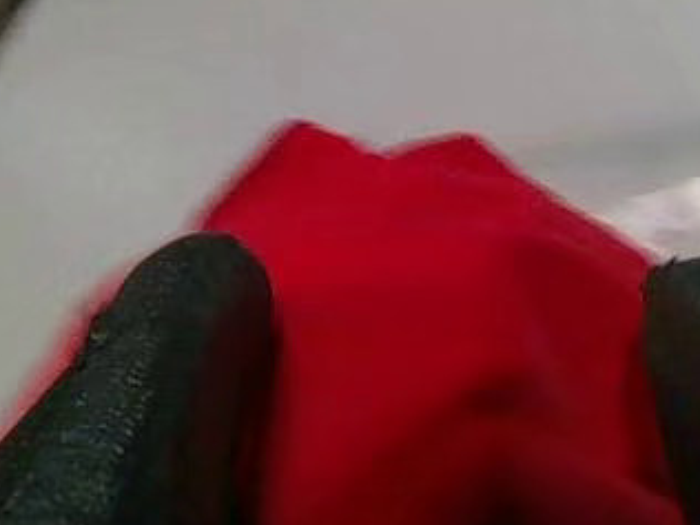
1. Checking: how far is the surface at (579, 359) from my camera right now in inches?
4.0 inches
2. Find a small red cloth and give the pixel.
(417, 258)
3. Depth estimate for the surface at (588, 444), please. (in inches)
3.6 inches
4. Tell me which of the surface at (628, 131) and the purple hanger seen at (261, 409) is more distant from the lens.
no purple hanger in view
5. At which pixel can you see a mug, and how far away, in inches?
no mug visible
